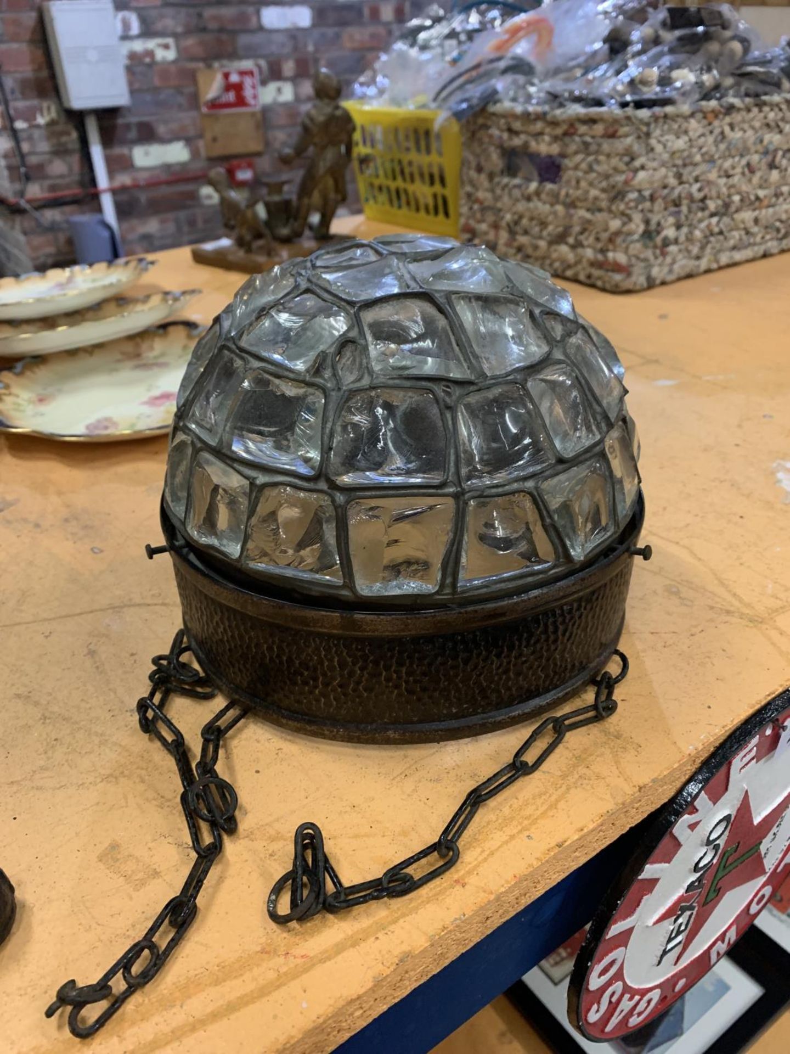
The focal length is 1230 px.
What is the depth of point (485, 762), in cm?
75.9
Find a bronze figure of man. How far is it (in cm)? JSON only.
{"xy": [325, 156], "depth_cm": 131.1}
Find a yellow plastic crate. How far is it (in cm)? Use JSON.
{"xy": [408, 167], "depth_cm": 145.4}
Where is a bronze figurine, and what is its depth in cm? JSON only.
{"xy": [280, 211], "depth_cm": 136.3}
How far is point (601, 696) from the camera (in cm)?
78.2
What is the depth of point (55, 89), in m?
1.738
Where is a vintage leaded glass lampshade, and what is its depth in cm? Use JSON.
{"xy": [404, 492], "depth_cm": 71.0}
